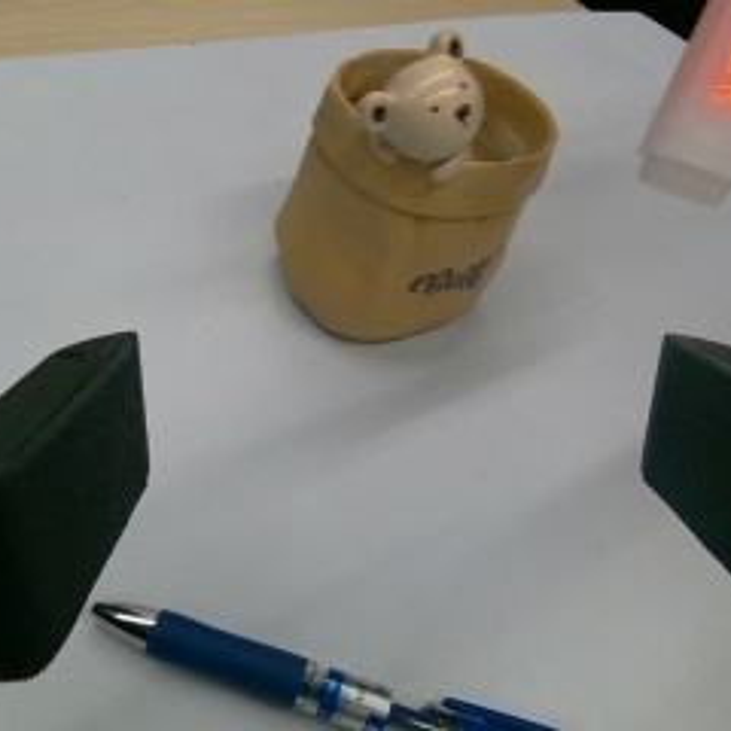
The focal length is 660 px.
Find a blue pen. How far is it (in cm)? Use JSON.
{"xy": [303, 677], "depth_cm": 15.8}
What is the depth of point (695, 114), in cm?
15.3
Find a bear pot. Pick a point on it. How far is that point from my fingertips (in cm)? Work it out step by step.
Where the fingertips would meet: pixel (411, 377), depth ≈ 11.2 cm
Bear pot: pixel (415, 196), depth ≈ 19.4 cm
Ahead = object depth - fingertip depth = 19.4 - 11.2 = 8.2 cm
Right of the fingertips ≈ 0.9 cm
Down from the fingertips ≈ -5.2 cm
Total distance = √(ahead² + right² + down²) = √(8.2² + 0.9² + (-5.2)²) = 9.8 cm
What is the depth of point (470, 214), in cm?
20.3
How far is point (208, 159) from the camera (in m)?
0.29
